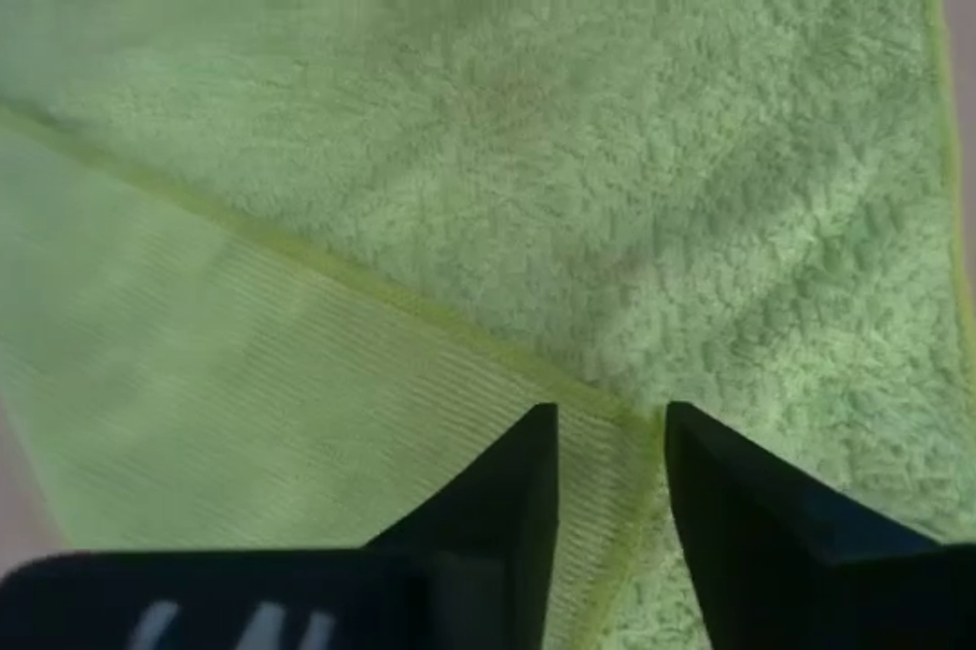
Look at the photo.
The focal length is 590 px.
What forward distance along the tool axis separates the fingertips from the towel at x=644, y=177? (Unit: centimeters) Looks like 4.4 cm.
